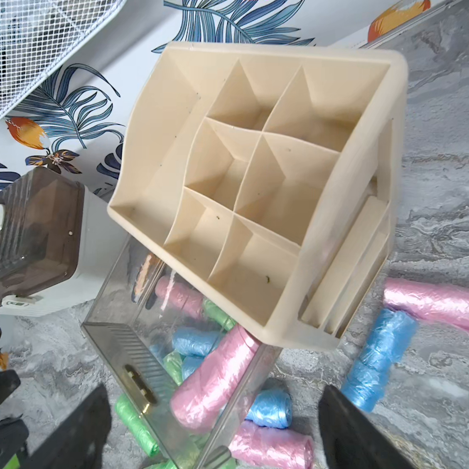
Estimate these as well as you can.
Measured left/right from the fingertips, the drawer at (x=128, y=349) sits ten centimetres to the left.
In the gripper's forward direction, the gap from the tips to the drawer at (x=128, y=349) measures sixteen centimetres.
